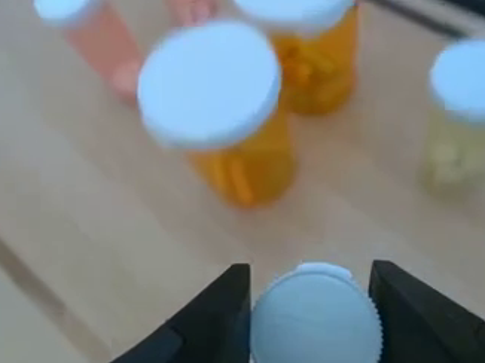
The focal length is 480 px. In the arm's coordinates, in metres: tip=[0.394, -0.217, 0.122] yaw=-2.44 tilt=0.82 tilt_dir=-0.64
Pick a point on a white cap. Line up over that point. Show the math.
White cap: pixel (316, 319)
Going straight down, the gripper lands at: (307, 283)
Offset right in the image: about 0.004 m
Offset up in the image: about -0.011 m
Image right, in the arm's axes = (cos(yaw), sin(yaw)) = (cos(-2.44), sin(-2.44)) = (-0.764, -0.645)
Image up, in the arm's axes = (-sin(yaw), cos(yaw)) = (0.645, -0.764)
Move = offset right * image right + offset up * image up = 0.004 * (-0.764, -0.645) + (-0.011) * (0.645, -0.764) = (-0.010, 0.006) m
Target = tip + move = (0.394, -0.217) + (-0.010, 0.006) = (0.384, -0.211) m
Length of the move = sqrt((-0.010)^2 + 0.006^2) = 0.012 m
Lined up before moving (within 0.02 m)? 0.012 < 0.02, so yes
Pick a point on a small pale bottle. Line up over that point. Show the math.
Small pale bottle: pixel (481, 70)
Going straight down, the gripper lands at: (307, 283)
Offset right in the image: about 0.051 m
Offset up in the image: about 0.062 m
Image right, in the arm's axes = (cos(yaw), sin(yaw)) = (cos(-2.44), sin(-2.44)) = (-0.764, -0.645)
Image up, in the arm's axes = (-sin(yaw), cos(yaw)) = (0.645, -0.764)
Move = offset right * image right + offset up * image up = 0.051 * (-0.764, -0.645) + 0.062 * (0.645, -0.764) = (0.001, -0.080) m
Target = tip + move = (0.394, -0.217) + (0.001, -0.080) = (0.395, -0.297) m
Length of the move = sqrt(0.001^2 + (-0.080)^2) = 0.080 m
Lined up before moving (within 0.02 m)? 0.080 >= 0.02, so no
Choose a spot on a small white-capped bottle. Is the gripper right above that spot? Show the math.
Small white-capped bottle: pixel (73, 6)
Going straight down, the gripper lands at: (307, 283)
Offset right in the image: about -0.084 m
Offset up in the image: about 0.113 m
Image right, in the arm's axes = (cos(yaw), sin(yaw)) = (cos(-2.44), sin(-2.44)) = (-0.764, -0.645)
Image up, in the arm's axes = (-sin(yaw), cos(yaw)) = (0.645, -0.764)
Move = offset right * image right + offset up * image up = -0.084 * (-0.764, -0.645) + 0.113 * (0.645, -0.764) = (0.137, -0.032) m
Target = tip + move = (0.394, -0.217) + (0.137, -0.032) = (0.531, -0.249) m
Length of the move = sqrt(0.137^2 + (-0.032)^2) = 0.141 m
Lined up (within 0.02 m)? 0.141 >= 0.02, so no
